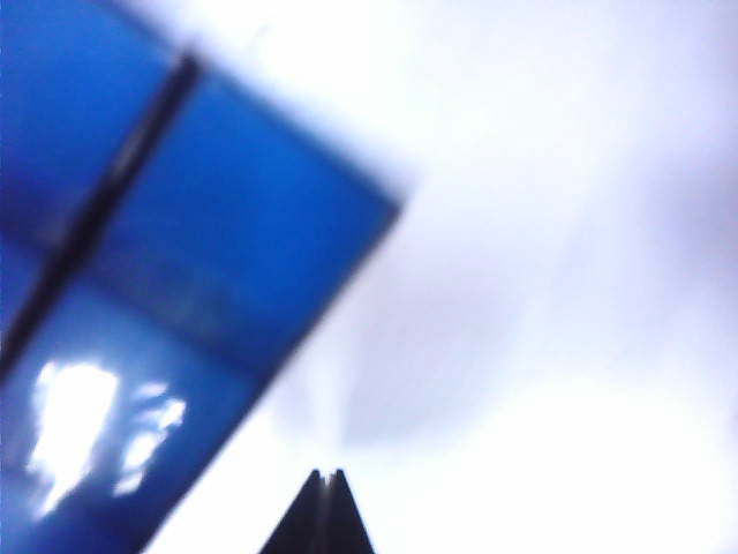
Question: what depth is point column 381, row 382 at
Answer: 11.0 cm

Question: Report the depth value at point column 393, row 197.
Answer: 10.0 cm

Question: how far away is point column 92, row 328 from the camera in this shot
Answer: 10.9 cm

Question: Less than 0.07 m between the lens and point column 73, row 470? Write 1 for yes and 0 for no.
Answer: 0

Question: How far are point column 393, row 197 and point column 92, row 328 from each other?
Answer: 6.8 cm

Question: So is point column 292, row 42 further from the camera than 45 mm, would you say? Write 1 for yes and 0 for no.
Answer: 1

